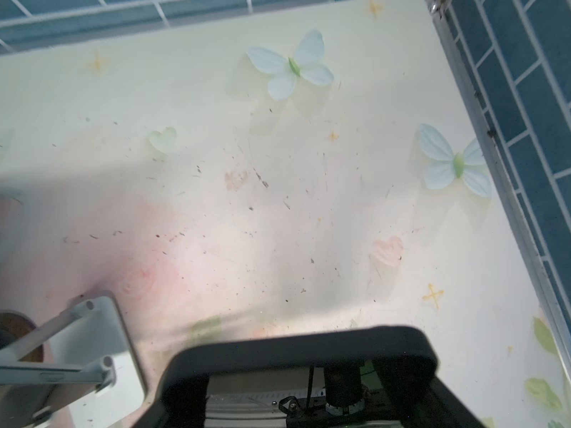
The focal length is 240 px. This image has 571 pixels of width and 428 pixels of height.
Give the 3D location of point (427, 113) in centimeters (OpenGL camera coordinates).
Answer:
(18.7, 12.3, -31.2)

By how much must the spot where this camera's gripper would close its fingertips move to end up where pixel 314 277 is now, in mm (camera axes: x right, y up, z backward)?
(29, -13, -173)

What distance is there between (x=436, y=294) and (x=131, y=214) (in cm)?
35.8

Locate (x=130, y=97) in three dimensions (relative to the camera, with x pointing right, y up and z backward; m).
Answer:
(-0.195, 0.137, -0.324)

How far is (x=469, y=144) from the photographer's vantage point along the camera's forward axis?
0.301m

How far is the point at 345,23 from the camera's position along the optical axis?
347 mm

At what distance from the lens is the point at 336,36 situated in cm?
34.2

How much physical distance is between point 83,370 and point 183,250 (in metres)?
0.120

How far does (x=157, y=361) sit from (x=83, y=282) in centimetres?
11.5

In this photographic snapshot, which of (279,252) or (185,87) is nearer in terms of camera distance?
(279,252)

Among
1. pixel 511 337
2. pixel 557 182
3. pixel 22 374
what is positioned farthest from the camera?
pixel 557 182

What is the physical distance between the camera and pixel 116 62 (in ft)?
1.104

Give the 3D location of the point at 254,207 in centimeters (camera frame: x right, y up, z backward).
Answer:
(-3.5, 0.6, -28.6)

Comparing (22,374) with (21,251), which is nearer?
(22,374)

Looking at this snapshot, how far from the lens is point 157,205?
0.290 m

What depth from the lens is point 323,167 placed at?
0.975ft

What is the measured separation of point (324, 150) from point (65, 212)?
30.8 centimetres

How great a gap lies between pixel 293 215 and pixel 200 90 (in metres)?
0.196

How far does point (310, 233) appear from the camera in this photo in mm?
277

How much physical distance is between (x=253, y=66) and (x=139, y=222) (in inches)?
9.22

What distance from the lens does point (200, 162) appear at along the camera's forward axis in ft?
0.988

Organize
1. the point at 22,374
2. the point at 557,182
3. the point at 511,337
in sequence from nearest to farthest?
the point at 22,374
the point at 511,337
the point at 557,182

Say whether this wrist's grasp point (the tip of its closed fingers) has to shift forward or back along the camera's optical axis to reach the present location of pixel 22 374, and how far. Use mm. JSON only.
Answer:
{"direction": "forward", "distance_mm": 67}

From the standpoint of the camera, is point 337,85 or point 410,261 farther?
point 337,85

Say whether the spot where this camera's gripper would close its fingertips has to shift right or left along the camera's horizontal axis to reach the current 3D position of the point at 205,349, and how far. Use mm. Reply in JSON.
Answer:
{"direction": "left", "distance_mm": 28}

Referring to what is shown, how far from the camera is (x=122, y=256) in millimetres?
277

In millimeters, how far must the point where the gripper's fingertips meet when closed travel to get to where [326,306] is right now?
176
